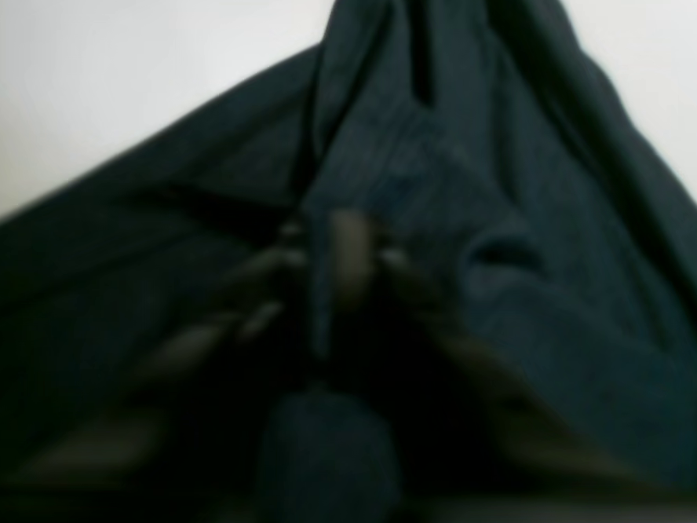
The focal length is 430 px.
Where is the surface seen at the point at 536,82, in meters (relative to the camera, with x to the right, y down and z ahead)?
(0.093, -0.088, 0.216)

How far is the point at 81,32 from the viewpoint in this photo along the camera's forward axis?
14.0 cm

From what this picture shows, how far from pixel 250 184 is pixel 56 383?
79 mm

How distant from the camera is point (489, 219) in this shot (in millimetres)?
172

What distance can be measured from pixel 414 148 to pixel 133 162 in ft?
0.328

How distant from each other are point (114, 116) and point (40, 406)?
0.300 feet

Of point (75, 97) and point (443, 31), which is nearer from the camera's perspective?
point (75, 97)

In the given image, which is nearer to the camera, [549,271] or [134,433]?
[134,433]

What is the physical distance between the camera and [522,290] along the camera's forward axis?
178mm

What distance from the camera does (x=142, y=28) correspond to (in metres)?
0.150

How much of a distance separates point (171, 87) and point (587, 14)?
0.888 feet

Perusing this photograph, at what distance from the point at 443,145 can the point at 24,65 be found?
0.483 ft

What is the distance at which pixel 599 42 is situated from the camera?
276 millimetres

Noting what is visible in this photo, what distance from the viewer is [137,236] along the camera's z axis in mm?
123

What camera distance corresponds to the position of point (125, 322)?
11.4cm

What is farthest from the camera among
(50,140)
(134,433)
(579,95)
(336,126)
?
(579,95)

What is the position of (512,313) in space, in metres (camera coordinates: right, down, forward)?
(0.065, 0.021, 0.175)

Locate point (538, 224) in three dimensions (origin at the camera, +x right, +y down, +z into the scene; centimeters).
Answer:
(8.3, -1.6, 19.1)

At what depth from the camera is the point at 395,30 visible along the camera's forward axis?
178 mm

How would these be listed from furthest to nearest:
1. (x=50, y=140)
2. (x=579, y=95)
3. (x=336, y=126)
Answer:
(x=579, y=95) → (x=336, y=126) → (x=50, y=140)

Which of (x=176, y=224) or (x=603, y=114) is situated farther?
(x=603, y=114)

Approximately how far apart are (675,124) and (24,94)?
0.353m

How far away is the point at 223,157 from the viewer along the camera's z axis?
14.1 centimetres
